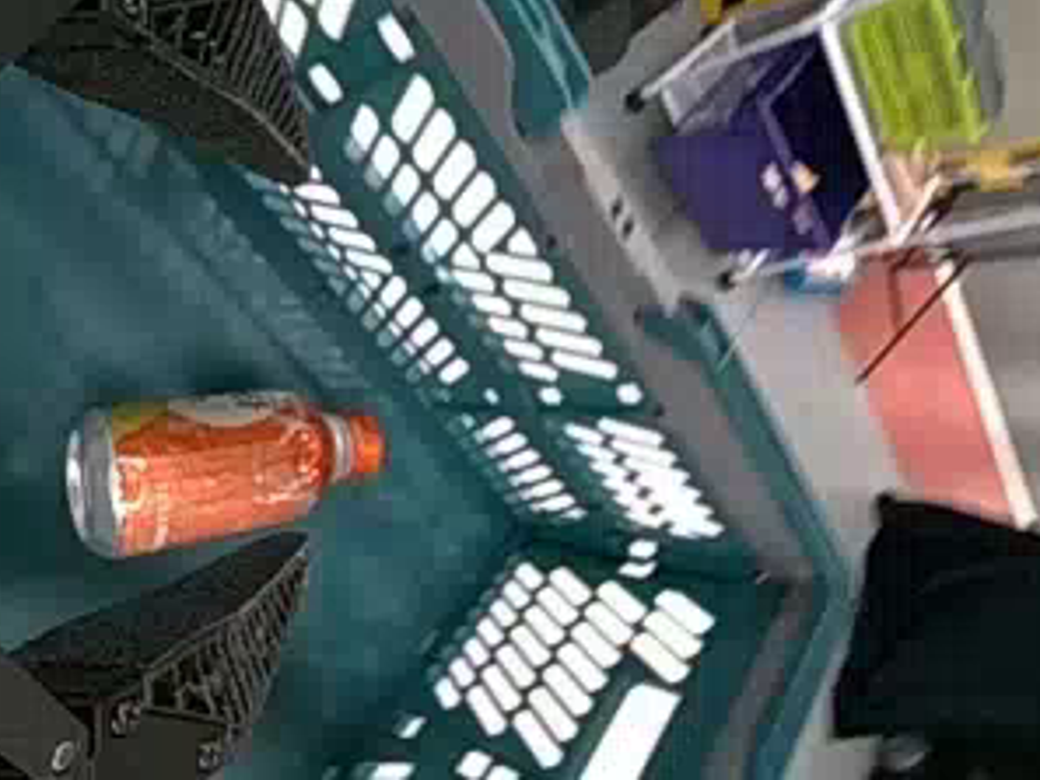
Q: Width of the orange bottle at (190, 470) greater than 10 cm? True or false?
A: False
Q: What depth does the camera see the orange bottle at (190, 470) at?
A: The camera is 31.6 cm from the orange bottle at (190, 470).
